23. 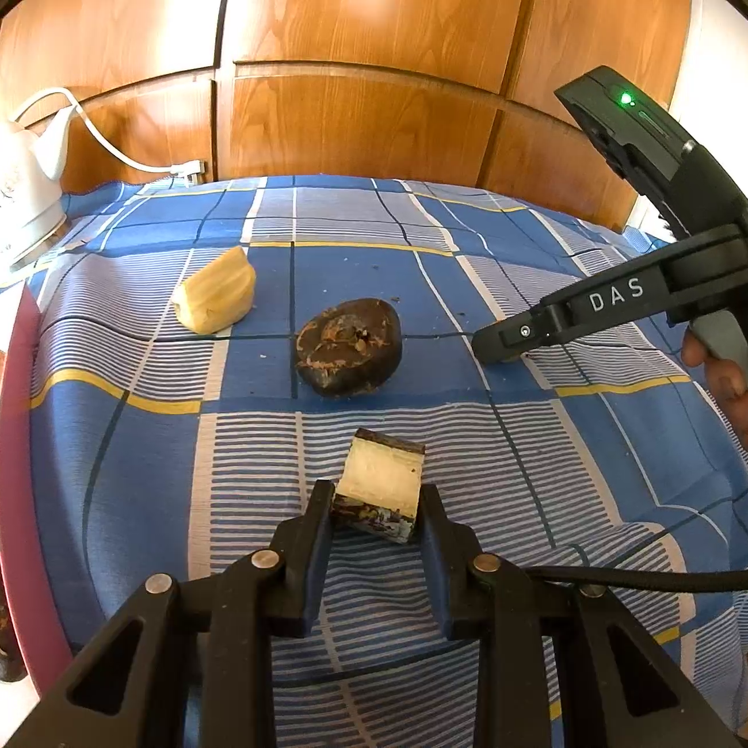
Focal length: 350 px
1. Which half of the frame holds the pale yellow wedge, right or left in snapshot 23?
Left.
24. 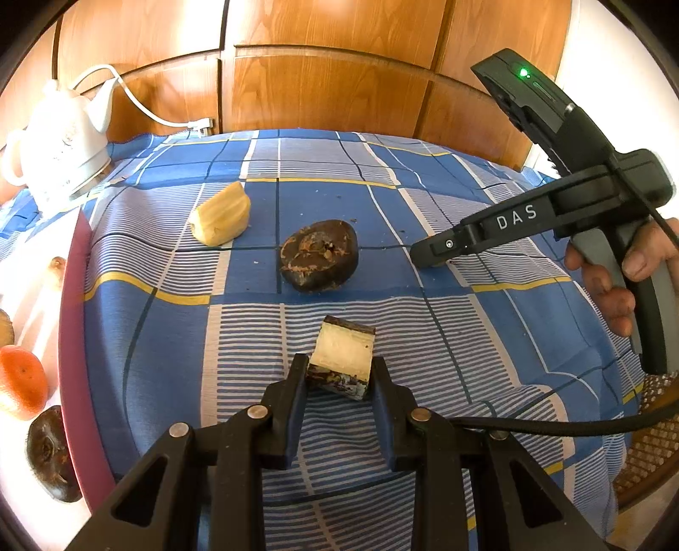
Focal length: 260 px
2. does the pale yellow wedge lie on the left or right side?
Left.
